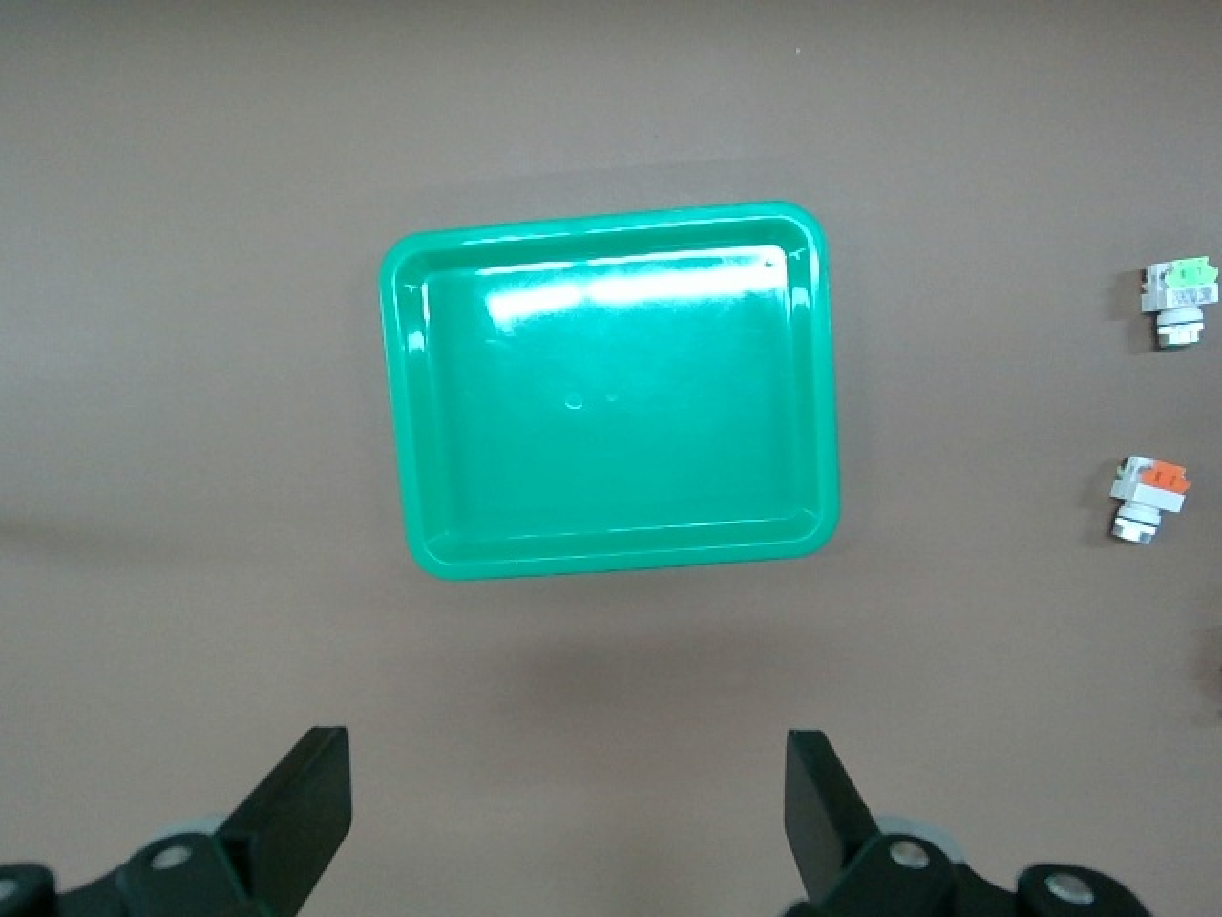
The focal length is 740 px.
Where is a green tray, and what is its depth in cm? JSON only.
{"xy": [611, 381], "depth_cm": 58.0}
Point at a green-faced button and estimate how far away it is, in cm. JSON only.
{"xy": [1184, 291], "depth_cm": 53.9}
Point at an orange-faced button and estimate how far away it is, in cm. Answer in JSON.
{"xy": [1144, 499], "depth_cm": 55.1}
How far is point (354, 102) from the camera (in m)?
0.566
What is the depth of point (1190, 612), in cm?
58.2
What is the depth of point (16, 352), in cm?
59.5
